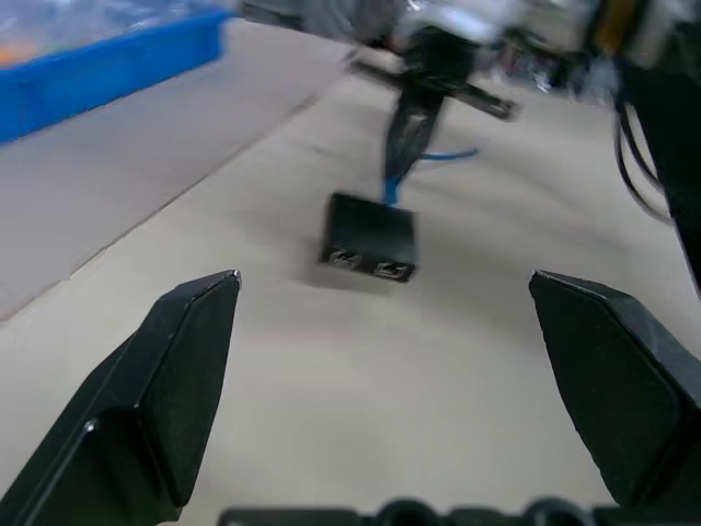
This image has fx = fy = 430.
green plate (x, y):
no green plate in this image
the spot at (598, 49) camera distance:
0.27 m
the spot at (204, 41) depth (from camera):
0.53 m
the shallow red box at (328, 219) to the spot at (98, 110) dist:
not in view
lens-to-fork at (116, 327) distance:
fork not visible
